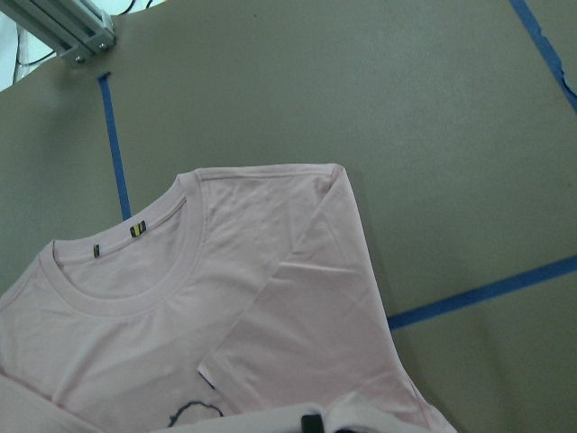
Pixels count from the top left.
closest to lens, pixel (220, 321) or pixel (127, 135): Pixel (220, 321).
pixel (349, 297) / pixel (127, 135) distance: 28.7 cm.
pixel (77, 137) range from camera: 45.9 cm.
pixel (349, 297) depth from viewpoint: 32.6 cm.
